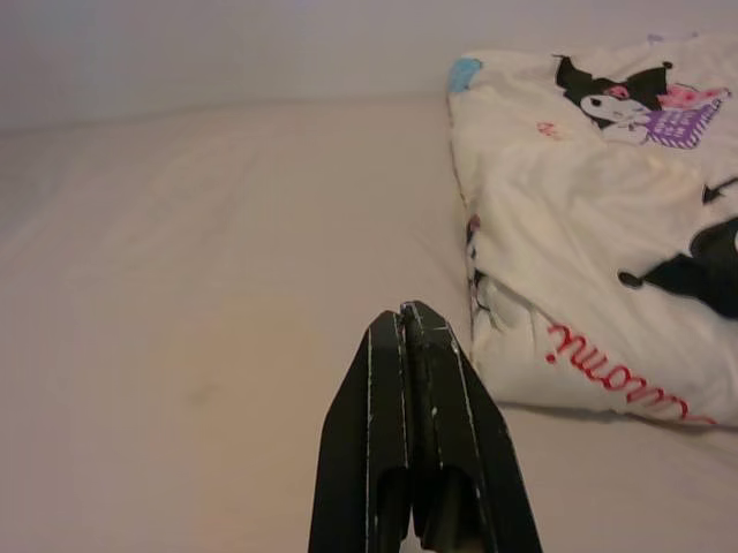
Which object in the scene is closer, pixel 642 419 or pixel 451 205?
pixel 642 419

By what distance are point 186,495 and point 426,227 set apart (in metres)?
0.382

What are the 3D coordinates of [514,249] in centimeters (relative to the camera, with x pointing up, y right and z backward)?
(2.3, 12.0, -40.6)

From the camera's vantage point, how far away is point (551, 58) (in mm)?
833

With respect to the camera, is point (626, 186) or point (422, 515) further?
point (626, 186)

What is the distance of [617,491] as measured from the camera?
342 millimetres

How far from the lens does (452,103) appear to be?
83.0 centimetres

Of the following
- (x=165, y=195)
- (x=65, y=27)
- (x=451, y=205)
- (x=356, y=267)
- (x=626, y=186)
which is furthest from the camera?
(x=65, y=27)

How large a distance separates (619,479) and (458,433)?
349 millimetres

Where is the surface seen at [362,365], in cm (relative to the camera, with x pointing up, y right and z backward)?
(-1.6, -0.2, -8.4)

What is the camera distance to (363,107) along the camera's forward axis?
0.894m

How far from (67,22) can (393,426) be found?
111.4 centimetres

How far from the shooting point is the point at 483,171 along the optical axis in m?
0.497

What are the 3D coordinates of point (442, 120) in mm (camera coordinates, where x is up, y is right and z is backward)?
(271, 116, -822)

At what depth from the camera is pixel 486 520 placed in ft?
0.201

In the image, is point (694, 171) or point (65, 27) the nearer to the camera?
point (694, 171)

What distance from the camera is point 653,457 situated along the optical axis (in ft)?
1.177

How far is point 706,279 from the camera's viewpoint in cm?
38.8

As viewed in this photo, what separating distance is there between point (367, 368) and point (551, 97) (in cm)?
78.5

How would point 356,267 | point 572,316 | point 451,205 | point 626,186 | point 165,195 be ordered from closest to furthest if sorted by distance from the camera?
point 572,316, point 626,186, point 356,267, point 451,205, point 165,195

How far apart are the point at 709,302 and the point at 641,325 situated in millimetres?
65

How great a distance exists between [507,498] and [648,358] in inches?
13.29

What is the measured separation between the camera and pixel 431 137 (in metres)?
0.776
